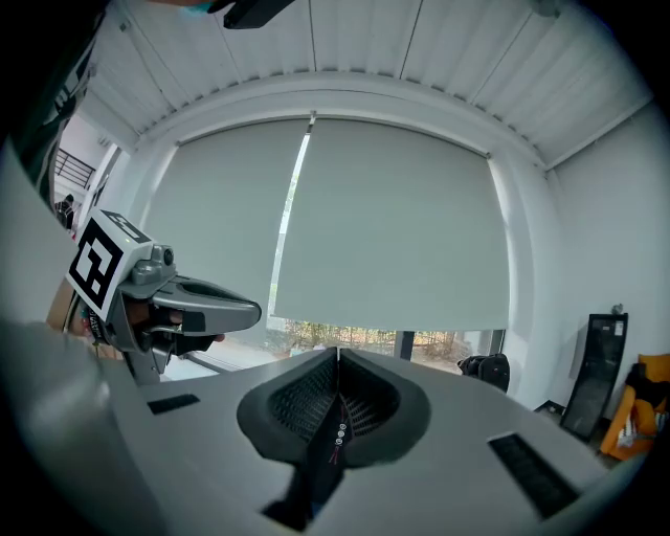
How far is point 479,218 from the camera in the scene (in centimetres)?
116.3

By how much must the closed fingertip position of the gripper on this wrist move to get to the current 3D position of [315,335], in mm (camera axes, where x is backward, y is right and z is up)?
(-1071, -155, -468)

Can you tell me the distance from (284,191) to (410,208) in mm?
1015

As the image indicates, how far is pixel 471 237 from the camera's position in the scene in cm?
113.3

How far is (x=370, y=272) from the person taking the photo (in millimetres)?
1073

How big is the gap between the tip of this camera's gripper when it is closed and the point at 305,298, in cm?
97.0

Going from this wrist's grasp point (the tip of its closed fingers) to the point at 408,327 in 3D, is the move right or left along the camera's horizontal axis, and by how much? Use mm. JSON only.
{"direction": "right", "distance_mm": 508}

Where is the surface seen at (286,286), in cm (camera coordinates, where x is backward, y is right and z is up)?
(-105.5, -34.2, -12.2)

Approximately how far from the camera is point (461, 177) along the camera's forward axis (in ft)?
4.007

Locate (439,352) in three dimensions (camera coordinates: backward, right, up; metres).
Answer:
(-1.330, 1.027, -0.841)

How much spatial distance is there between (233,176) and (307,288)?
1.260m

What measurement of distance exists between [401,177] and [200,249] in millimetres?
1824

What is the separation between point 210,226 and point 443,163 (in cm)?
224.6

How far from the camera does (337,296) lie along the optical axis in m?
1.046

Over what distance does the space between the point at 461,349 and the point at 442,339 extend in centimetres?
33.2

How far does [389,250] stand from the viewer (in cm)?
109.9

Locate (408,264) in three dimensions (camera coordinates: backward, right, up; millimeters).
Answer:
(-1087, 517, 29)

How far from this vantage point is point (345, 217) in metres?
1.130

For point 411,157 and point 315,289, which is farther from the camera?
point 411,157

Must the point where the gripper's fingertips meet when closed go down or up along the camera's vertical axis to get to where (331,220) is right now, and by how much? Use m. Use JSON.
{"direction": "up", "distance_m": 0.400}

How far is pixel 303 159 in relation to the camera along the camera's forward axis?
1.210 m

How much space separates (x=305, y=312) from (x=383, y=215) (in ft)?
2.947

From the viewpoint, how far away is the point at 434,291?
3.485 feet

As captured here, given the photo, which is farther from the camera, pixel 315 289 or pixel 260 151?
pixel 260 151
